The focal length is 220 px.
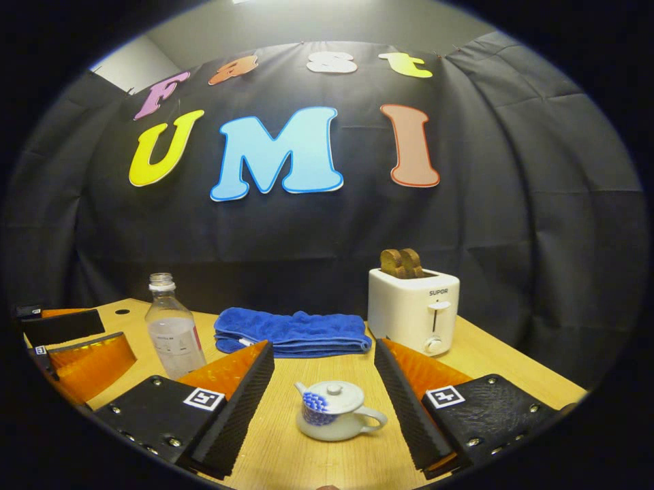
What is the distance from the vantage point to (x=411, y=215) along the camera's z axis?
557 mm

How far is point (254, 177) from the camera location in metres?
0.53

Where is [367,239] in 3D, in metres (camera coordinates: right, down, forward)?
(0.104, -0.015, 0.551)

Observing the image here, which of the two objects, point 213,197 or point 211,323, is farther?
point 213,197

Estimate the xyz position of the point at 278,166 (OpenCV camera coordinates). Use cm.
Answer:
(-12.4, -23.4, 52.8)

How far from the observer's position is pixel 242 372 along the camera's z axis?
0.09 m

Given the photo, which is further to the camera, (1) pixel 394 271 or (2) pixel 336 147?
(2) pixel 336 147

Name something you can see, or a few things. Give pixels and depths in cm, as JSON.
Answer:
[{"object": "small white teapot", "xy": [336, 412], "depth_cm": 13.9}]

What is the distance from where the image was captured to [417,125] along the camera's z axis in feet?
1.82

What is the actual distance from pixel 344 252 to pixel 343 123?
0.42 m

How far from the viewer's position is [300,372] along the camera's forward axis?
300 millimetres

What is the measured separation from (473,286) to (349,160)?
536 millimetres

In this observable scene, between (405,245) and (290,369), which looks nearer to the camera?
(290,369)

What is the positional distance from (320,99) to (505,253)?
75.7cm

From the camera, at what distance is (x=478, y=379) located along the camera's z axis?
62 mm

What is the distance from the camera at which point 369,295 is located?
493 mm

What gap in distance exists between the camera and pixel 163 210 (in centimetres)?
51.7

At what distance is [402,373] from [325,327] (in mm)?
372
